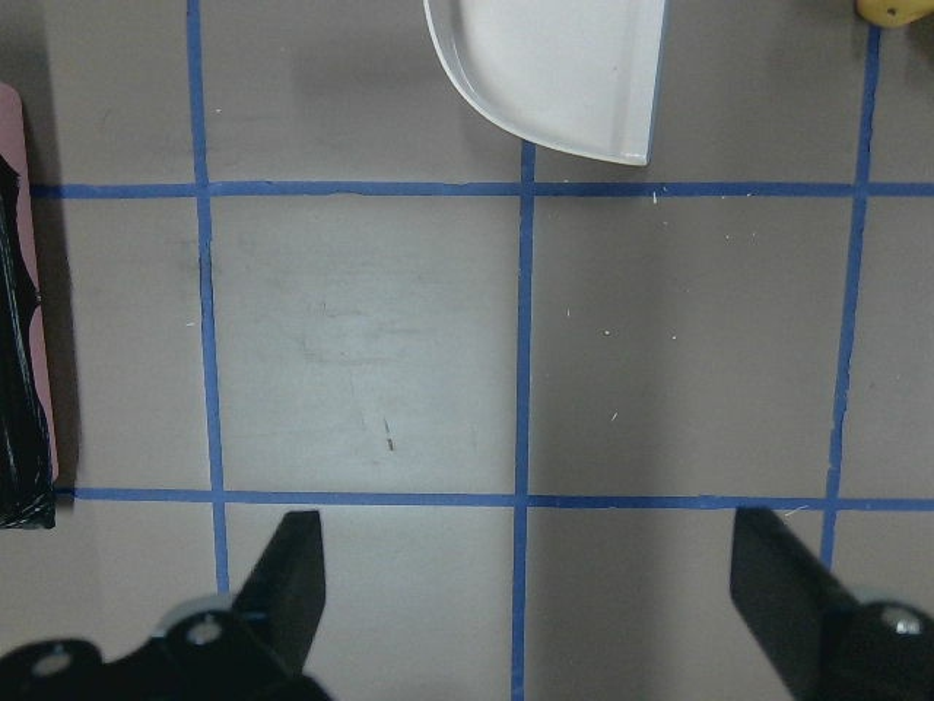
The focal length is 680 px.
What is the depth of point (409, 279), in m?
0.508
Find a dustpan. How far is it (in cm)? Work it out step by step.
Location: (559, 72)
Edge pixels: (453, 82), (655, 82)
Apparent size = 655 − 453 = 202 px
True size ≈ 14.3 cm
Depth = focal length × true size ÷ apparent size = 680 × 14.3 ÷ 202 = 48.1 cm
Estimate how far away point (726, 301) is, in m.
0.504
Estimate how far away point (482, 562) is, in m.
0.544
